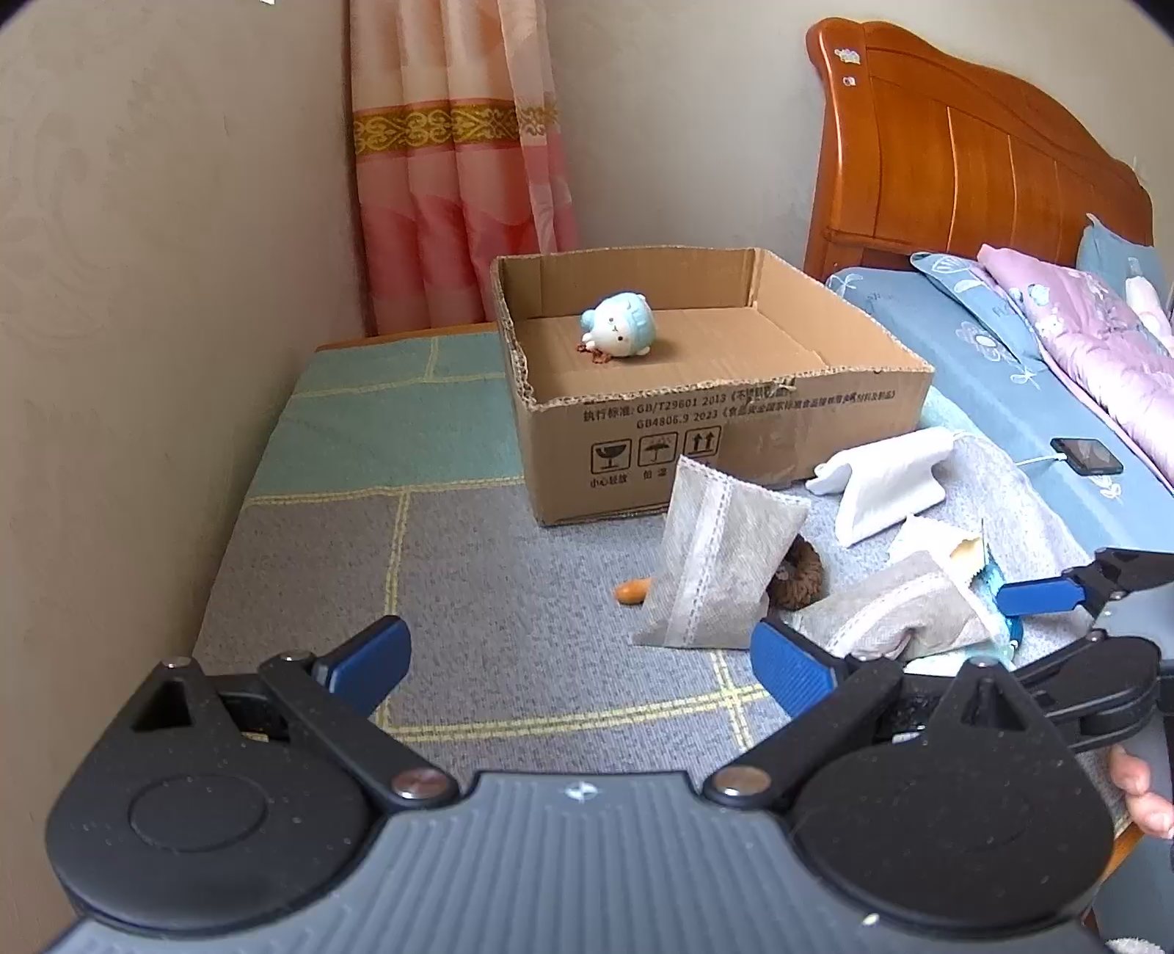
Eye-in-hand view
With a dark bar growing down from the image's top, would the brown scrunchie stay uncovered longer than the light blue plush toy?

yes

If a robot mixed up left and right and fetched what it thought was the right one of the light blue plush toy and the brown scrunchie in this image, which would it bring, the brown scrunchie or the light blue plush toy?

the light blue plush toy

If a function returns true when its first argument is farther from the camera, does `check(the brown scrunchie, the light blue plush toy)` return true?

no

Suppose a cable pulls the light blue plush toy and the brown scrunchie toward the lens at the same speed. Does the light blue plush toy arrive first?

no

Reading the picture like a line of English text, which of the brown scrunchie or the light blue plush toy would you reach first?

the light blue plush toy

